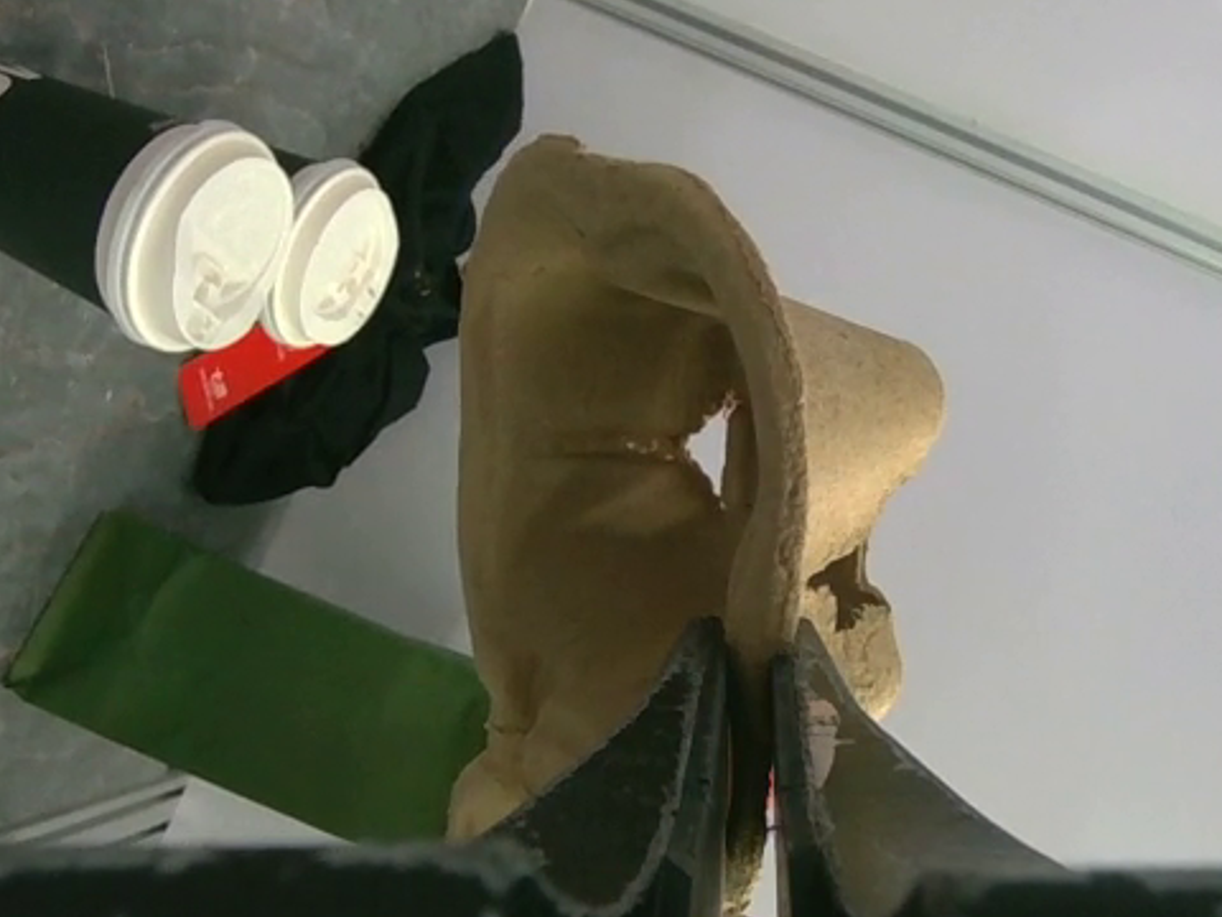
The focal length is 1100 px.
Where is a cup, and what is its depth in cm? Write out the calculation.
Location: (133, 199)
Edge pixels: (58, 284), (113, 99)
Apparent size = √((113 - 58)² + (284 - 99)²) = 193 px
Actual size ≈ 7.0 cm
Depth = focal length × actual size / apparent size = 1100 × 7.0 / 193 = 39.9 cm
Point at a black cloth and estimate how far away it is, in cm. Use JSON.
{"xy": [281, 447], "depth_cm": 72.0}
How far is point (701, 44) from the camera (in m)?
0.922
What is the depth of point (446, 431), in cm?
90.6
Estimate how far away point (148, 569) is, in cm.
60.9
